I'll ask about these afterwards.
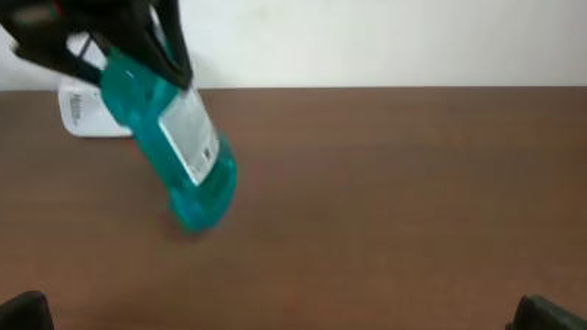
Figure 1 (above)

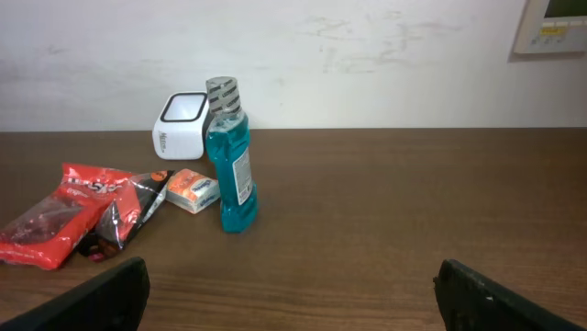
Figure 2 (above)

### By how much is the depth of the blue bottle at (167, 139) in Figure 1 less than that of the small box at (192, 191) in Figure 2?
3.8 inches

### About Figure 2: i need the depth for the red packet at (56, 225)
13.5 inches

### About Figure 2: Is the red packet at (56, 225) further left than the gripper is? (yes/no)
yes

